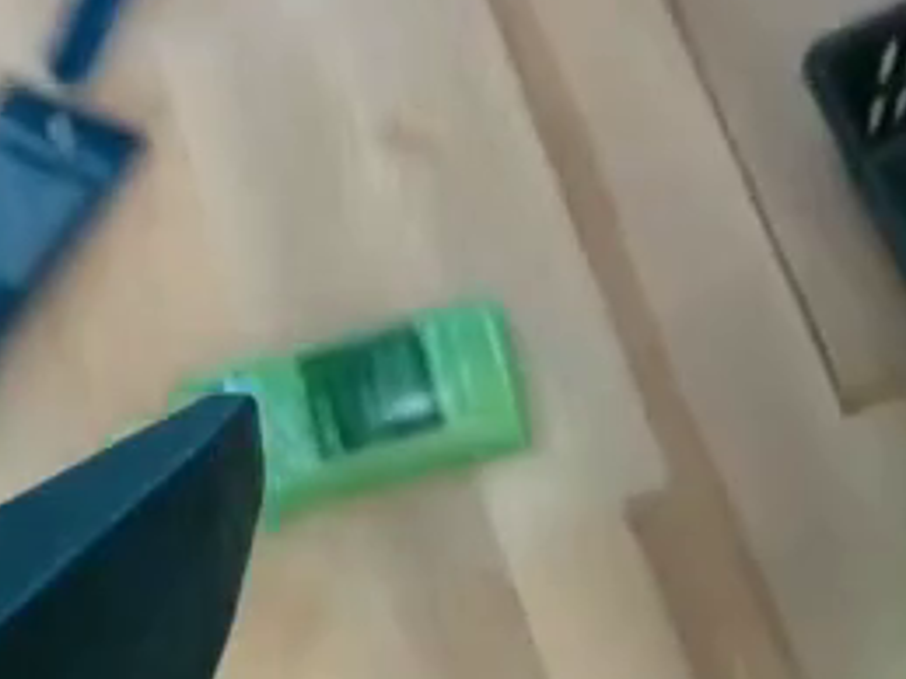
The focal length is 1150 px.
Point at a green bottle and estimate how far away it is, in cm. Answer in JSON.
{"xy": [358, 407], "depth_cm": 25.6}
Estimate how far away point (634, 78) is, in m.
0.297
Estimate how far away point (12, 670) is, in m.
0.066
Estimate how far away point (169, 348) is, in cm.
29.1
